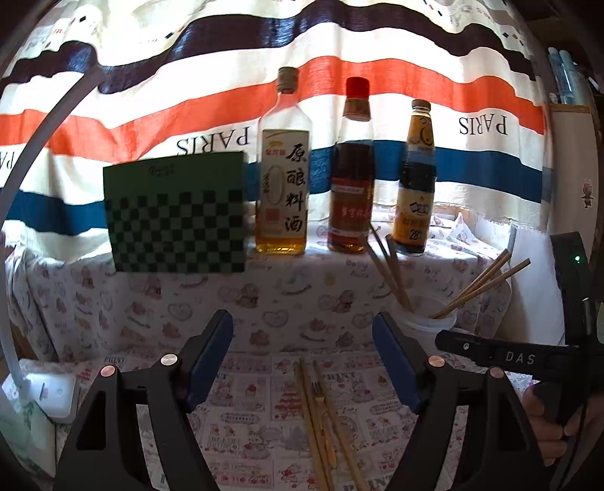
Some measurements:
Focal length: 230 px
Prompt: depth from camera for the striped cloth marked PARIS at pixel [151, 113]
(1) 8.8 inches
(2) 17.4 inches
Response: (1) 8.8 inches

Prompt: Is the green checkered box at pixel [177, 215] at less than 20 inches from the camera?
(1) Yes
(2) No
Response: (1) Yes

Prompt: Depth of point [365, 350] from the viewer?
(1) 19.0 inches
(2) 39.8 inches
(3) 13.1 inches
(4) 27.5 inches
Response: (3) 13.1 inches

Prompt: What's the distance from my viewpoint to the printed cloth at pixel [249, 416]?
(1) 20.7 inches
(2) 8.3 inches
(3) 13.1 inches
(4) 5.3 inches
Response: (2) 8.3 inches

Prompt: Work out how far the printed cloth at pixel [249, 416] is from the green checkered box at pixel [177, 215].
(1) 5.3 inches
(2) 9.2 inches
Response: (2) 9.2 inches

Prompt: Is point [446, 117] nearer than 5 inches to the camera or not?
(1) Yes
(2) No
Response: (2) No

